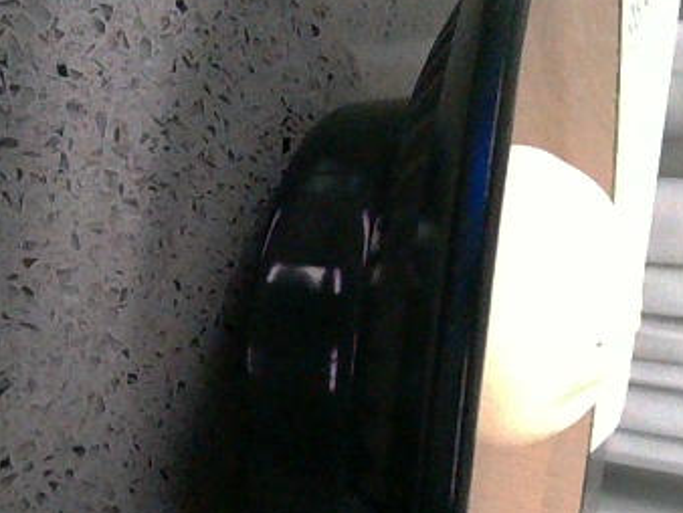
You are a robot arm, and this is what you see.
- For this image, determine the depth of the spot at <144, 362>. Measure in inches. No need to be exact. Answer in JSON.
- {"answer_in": 5}
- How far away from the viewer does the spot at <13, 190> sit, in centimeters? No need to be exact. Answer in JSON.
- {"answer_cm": 11}
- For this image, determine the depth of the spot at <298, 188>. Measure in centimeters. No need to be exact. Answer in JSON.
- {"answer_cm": 15}
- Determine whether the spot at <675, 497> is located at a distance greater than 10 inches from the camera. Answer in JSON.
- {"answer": true}
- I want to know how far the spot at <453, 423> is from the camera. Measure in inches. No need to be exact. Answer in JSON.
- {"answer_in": 3}
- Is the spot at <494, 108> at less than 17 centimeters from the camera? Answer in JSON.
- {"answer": true}
